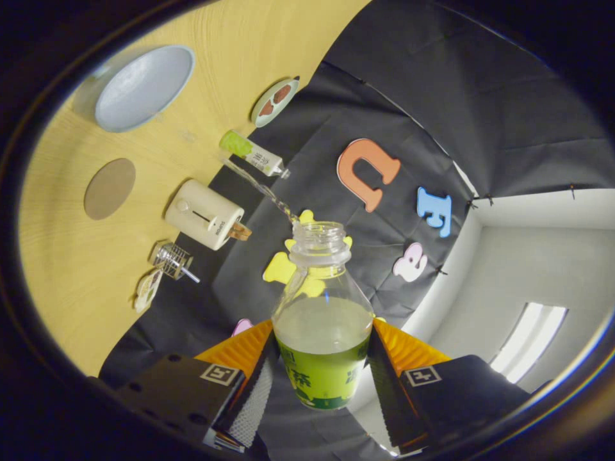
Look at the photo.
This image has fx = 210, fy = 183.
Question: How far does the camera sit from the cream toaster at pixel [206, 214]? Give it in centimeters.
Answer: 43.1

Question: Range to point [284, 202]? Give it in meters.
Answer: 0.775

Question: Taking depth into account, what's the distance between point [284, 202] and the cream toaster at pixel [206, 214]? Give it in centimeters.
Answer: 38.1

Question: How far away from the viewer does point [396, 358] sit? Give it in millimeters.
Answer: 74

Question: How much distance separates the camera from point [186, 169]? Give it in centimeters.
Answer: 46.6

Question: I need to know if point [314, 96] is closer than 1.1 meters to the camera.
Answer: yep

